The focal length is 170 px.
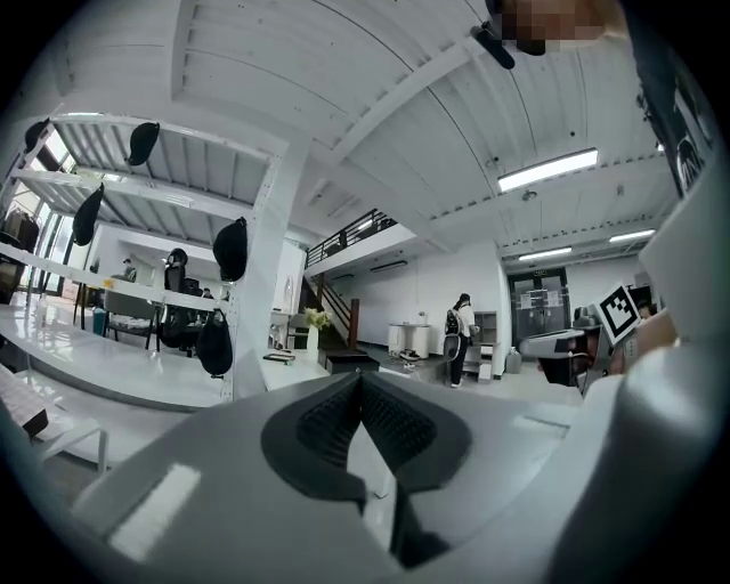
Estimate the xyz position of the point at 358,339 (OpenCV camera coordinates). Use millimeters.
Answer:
(-64, 1581, 5297)

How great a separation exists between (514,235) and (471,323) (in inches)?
87.68

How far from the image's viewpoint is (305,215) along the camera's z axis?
645.4 centimetres

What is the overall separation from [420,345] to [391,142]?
3635mm

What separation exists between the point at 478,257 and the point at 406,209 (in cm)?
202.7

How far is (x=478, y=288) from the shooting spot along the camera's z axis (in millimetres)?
3183

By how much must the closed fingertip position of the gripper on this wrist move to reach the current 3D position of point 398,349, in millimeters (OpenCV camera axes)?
(879, 1363, 3749)

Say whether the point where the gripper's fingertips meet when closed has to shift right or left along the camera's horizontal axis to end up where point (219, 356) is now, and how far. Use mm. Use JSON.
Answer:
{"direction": "left", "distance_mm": 542}

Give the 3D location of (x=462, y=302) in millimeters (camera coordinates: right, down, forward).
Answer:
(1824, 244, 2823)

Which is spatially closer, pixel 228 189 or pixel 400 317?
pixel 228 189

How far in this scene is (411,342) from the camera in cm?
393.4

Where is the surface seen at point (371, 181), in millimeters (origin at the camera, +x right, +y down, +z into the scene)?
(140, -1431, 2076)

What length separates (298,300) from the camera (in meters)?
3.241

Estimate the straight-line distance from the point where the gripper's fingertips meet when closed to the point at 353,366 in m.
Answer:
0.690

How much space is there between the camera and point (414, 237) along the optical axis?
3.205 m

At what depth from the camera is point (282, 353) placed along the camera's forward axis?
100.8cm

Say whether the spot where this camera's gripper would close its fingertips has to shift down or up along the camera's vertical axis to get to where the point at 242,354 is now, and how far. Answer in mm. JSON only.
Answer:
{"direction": "down", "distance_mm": 380}

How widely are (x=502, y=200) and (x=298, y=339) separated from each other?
4212 mm

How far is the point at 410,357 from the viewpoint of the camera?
127.86 inches

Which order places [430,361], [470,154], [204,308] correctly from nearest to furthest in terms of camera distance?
1. [204,308]
2. [470,154]
3. [430,361]

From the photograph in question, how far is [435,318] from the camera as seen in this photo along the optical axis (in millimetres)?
3746

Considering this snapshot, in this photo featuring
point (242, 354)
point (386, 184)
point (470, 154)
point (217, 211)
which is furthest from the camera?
point (386, 184)

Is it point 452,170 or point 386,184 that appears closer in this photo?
point 452,170

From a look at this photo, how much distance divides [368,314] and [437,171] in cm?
408.9

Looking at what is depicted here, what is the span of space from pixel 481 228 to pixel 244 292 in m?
3.909

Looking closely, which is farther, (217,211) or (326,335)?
(326,335)

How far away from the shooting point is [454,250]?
366.2 cm
